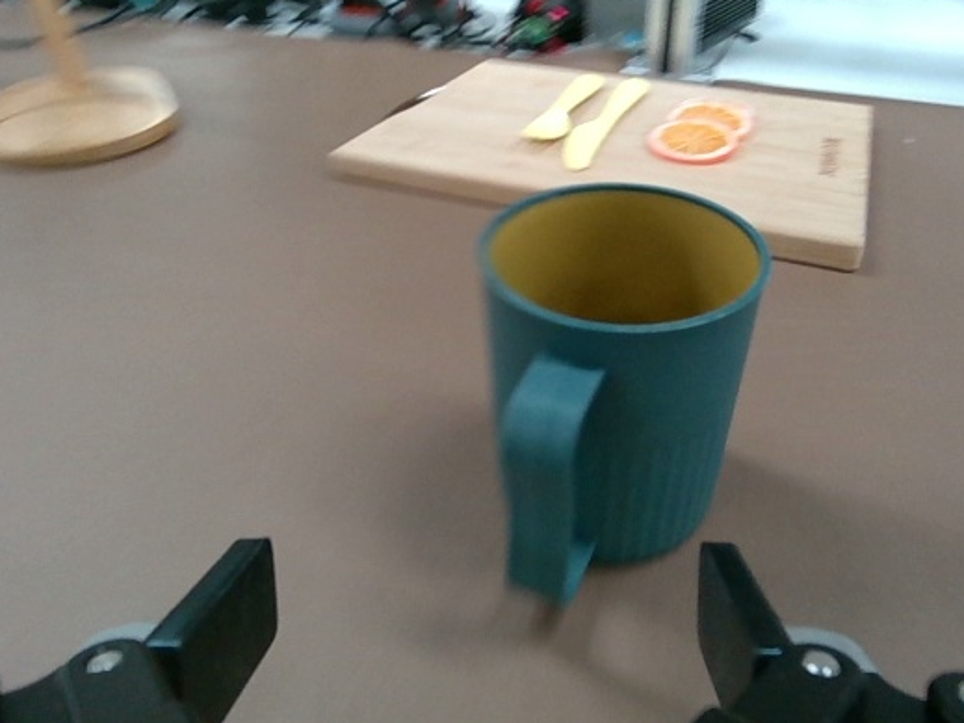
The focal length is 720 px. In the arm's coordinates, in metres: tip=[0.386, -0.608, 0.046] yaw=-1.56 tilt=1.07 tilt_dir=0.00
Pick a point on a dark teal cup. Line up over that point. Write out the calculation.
Dark teal cup: pixel (623, 289)
Where the gripper would land: (493, 706)
Error right in the image ≈ 0.042 m
Error up in the image ≈ 0.111 m
Image right, in the arm's axes = (cos(yaw), sin(yaw)) = (cos(-1.56), sin(-1.56)) = (0.011, -1.000)
Image up, in the arm's axes = (-sin(yaw), cos(yaw)) = (1.000, 0.011)
Move = error right × image right + error up × image up = 0.042 × (0.011, -1.000) + 0.111 × (1.000, 0.011) = (0.111, -0.041) m
Target = tip + move = (0.386, -0.608) + (0.111, -0.041) = (0.497, -0.649) m
Length of the move = √(0.111² + (-0.041)²) = 0.118 m
Lined up before the move (within 0.02 m)? 0.118 ≥ 0.02, so no
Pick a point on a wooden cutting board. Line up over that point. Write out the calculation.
Wooden cutting board: pixel (795, 181)
Where the gripper would land: (493, 706)
Error right in the image ≈ 0.172 m
Error up in the image ≈ 0.305 m
Image right, in the arm's axes = (cos(yaw), sin(yaw)) = (cos(-1.56), sin(-1.56)) = (0.011, -1.000)
Image up, in the arm's axes = (-sin(yaw), cos(yaw)) = (1.000, 0.011)
Move = error right × image right + error up × image up = 0.172 × (0.011, -1.000) + 0.305 × (1.000, 0.011) = (0.307, -0.169) m
Target = tip + move = (0.386, -0.608) + (0.307, -0.169) = (0.693, -0.777) m
Length of the move = √(0.307² + (-0.169)²) = 0.350 m
Lined up before the move (within 0.02 m)? 0.350 ≥ 0.02, so no
